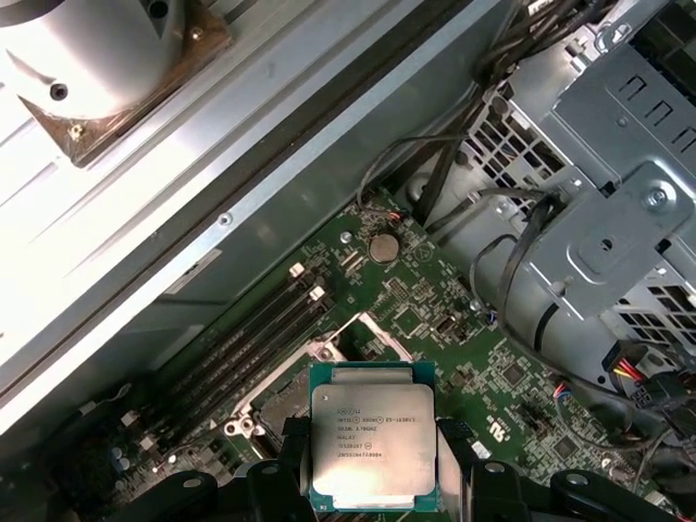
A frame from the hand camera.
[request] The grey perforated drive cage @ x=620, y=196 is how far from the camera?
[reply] The grey perforated drive cage @ x=620, y=196 lies at roughly 21.7 centimeters from the camera.
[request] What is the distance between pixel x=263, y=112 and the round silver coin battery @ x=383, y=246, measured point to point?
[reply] The real-world distance between pixel x=263, y=112 and the round silver coin battery @ x=383, y=246 is approximately 13.8 centimeters.
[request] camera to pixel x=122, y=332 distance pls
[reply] Relative to the camera, pixel x=122, y=332 sits at a depth of 19.8 centimeters.
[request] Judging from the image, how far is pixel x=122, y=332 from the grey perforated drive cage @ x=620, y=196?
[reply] A string stretched from pixel x=122, y=332 to the grey perforated drive cage @ x=620, y=196 would measure 25.3 centimeters.
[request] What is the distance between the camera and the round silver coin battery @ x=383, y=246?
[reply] Looking through the camera, the round silver coin battery @ x=383, y=246 is about 29.6 centimeters away.
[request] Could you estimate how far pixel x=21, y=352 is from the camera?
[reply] Pixel x=21, y=352 has a depth from the camera of 14.9 centimeters.
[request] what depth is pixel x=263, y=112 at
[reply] Pixel x=263, y=112 lies at roughly 32.4 centimeters from the camera.
